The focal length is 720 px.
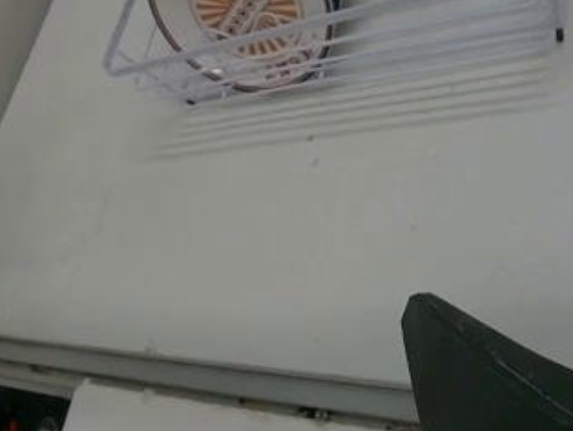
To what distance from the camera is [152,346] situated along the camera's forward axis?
2.054 ft

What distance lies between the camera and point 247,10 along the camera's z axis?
63.0 cm

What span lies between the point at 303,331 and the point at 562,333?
7.18 inches

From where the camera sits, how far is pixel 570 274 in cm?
46.9

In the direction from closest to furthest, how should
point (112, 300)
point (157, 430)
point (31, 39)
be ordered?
point (157, 430) < point (112, 300) < point (31, 39)

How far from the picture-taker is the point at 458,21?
23.79 inches

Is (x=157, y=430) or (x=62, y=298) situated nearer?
(x=157, y=430)

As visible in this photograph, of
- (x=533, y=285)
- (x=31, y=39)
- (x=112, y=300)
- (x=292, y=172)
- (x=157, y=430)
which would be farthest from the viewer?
(x=31, y=39)

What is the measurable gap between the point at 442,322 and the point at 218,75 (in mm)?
601

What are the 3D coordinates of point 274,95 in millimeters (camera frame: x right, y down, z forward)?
(-12, -113, 681)

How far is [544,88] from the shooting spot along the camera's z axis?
53.5cm

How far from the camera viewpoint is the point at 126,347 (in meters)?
0.641

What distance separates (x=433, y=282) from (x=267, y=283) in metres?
0.136

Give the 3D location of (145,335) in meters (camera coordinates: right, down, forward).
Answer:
(-0.126, 0.106, 0.635)

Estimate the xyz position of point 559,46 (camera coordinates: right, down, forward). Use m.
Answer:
(0.199, -0.124, 0.544)

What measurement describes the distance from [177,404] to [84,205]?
0.278 meters

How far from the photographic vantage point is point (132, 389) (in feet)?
2.012

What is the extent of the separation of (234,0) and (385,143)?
0.185 m

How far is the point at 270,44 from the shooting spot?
0.651 m

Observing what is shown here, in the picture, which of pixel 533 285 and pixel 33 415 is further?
pixel 33 415

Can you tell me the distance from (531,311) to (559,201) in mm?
77

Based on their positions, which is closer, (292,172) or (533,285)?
(533,285)

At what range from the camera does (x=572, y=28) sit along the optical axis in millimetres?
546
